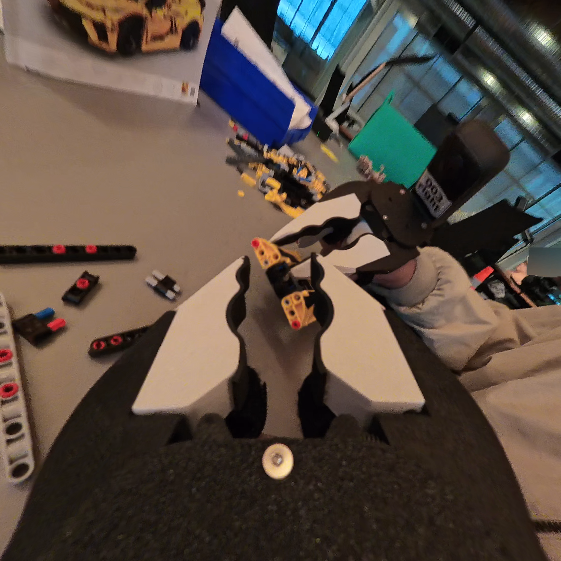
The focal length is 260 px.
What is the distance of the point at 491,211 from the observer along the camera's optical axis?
1263 millimetres

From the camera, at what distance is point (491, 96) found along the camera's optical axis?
4644 mm

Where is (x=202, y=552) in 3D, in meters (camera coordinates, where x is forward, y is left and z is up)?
(0.039, 0.012, -0.042)

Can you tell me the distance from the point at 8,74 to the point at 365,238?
0.354 meters

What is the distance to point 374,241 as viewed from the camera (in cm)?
23.2

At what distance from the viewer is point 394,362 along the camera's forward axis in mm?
74

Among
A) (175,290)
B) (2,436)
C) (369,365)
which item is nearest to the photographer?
(369,365)

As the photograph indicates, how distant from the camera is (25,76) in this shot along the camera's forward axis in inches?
9.70

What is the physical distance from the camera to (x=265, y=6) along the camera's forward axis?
49.73 inches

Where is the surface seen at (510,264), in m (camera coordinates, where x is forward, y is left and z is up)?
(4.788, -4.317, 0.318)

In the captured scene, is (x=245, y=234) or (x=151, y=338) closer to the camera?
(x=151, y=338)

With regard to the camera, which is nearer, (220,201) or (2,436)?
(2,436)

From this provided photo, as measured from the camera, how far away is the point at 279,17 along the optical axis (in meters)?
4.892

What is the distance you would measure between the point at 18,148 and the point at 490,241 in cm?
142.6

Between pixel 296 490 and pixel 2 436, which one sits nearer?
pixel 296 490

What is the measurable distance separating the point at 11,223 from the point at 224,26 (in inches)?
26.82

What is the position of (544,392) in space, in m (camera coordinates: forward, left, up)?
(0.241, -0.249, -0.106)

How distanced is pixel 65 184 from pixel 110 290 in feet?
0.330

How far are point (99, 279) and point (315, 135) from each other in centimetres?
108.1

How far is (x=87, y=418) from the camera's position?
6.1 cm

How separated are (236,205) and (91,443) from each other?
0.305 metres

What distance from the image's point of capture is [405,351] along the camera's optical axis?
7.7 centimetres

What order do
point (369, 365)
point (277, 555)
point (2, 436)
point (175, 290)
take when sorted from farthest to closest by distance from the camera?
point (175, 290), point (2, 436), point (369, 365), point (277, 555)
